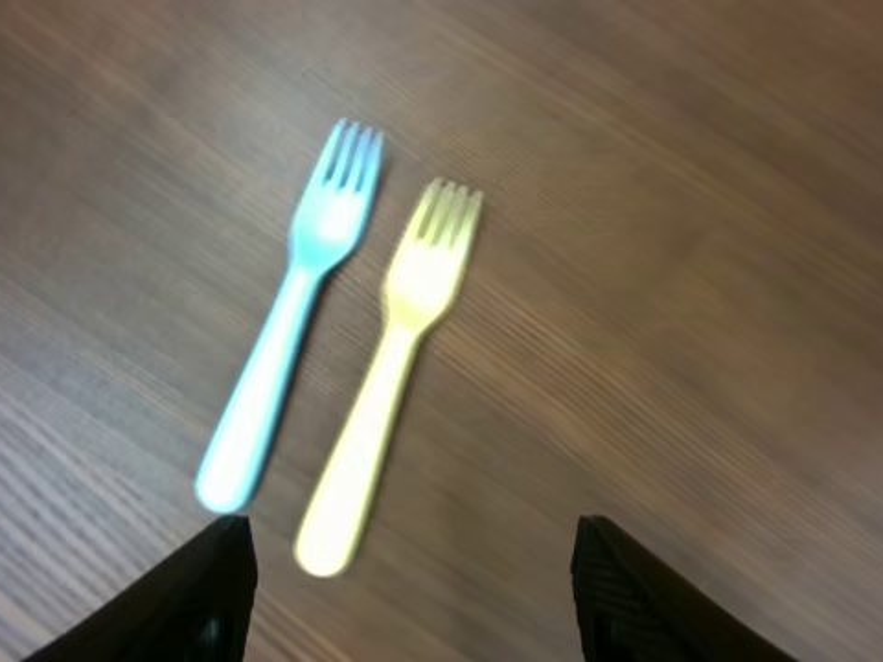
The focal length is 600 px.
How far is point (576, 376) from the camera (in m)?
0.237
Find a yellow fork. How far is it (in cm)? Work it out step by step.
Position in the image: (390, 368)
Edges: (307, 573), (460, 187)
Apparent span = sqrt((460 - 307)^2 + (573 - 187)^2) = 415 px
True span ≈ 16.5 cm
Distance from the camera = focal length * true span / apparent span = 600 * 16.5 / 415 = 23.9 cm
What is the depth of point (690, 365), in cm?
23.5
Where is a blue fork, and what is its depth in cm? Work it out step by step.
Position in the image: (287, 322)
Edges: (213, 512), (366, 128)
Apparent span = sqrt((366 - 213)^2 + (512 - 128)^2) = 413 px
True span ≈ 16.4 cm
Distance from the camera = focal length * true span / apparent span = 600 * 16.4 / 413 = 23.8 cm
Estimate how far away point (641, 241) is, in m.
0.234
